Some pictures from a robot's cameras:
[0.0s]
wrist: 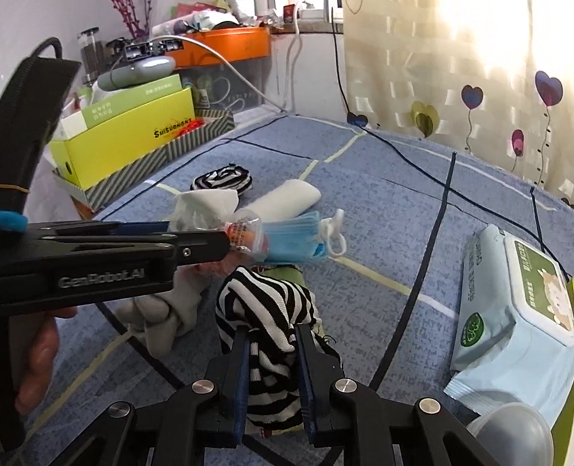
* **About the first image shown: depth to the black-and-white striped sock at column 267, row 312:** 0.11 meters
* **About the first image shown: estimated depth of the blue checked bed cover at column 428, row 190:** 0.33 meters
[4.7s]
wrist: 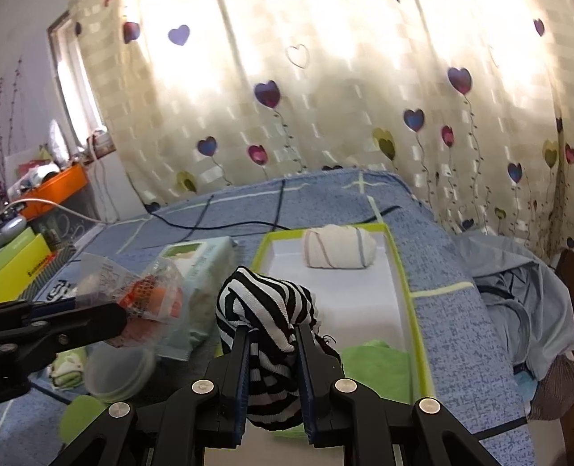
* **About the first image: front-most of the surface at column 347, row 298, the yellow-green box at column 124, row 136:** The surface at column 347, row 298
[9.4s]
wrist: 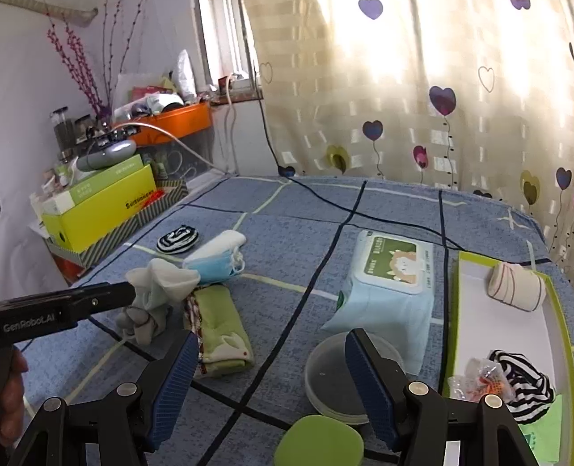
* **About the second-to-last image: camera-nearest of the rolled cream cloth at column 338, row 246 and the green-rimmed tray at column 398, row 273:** The green-rimmed tray
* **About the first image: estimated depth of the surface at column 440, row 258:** 0.23 meters
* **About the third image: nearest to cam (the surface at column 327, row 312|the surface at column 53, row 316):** The surface at column 53, row 316
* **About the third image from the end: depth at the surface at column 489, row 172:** 0.37 meters
